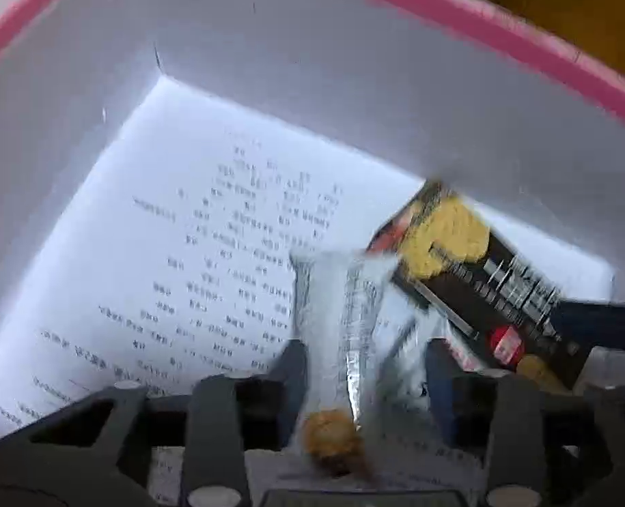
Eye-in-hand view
<question>Which is farther away in this picture, pixel x=507, y=482 or pixel x=372, y=32?</question>
<answer>pixel x=372, y=32</answer>
<question>Estimate the distance from the camera to pixel x=175, y=312. Report lengths in centimeters.</question>
<answer>21.7 cm</answer>
<question>hey which is further back, pixel x=620, y=308 or pixel x=378, y=499</question>
<answer>pixel x=620, y=308</answer>
<question>Need the farther of pixel x=95, y=463 and pixel x=33, y=87 from the camera.</question>
<answer>pixel x=33, y=87</answer>
<question>how far between pixel x=372, y=32 and pixel x=33, y=87
Report lengths in centimeters.</question>
<answer>13.9 cm</answer>
